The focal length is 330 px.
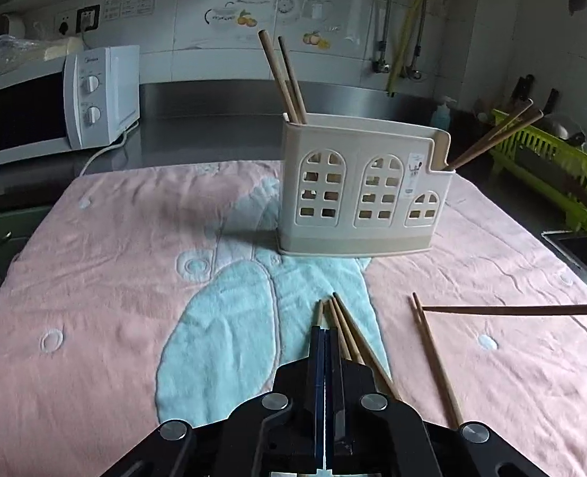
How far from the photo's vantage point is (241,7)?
2.804ft

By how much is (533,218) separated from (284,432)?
2.374 feet

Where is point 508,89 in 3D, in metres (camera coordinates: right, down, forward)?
(0.818, -0.598, 0.975)

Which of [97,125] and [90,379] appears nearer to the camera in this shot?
[90,379]

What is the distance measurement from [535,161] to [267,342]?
773mm

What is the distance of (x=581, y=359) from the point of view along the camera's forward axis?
230 millimetres

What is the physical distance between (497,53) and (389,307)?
3.929 ft

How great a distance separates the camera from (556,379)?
214mm

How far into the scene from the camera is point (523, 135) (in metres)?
0.671

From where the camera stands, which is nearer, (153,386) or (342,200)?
(153,386)

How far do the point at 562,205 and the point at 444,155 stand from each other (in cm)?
50.1

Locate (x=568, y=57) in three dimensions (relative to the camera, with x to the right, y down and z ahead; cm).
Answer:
(89.7, -63.8, 67.6)

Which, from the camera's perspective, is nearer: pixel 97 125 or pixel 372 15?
pixel 97 125

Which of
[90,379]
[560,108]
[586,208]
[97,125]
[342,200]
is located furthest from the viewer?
[560,108]

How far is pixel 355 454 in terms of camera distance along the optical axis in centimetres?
6.5

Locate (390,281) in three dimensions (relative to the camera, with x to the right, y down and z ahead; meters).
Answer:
(0.101, 0.044, 0.329)

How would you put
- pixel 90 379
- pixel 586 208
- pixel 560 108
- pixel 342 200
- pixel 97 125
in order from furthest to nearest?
pixel 560 108 → pixel 97 125 → pixel 586 208 → pixel 342 200 → pixel 90 379

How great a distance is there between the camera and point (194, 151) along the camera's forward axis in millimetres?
670

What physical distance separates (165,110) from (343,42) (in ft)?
2.109

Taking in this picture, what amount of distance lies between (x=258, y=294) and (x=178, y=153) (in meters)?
0.479

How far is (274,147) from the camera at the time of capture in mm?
720

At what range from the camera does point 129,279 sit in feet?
0.987

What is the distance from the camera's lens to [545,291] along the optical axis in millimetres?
329
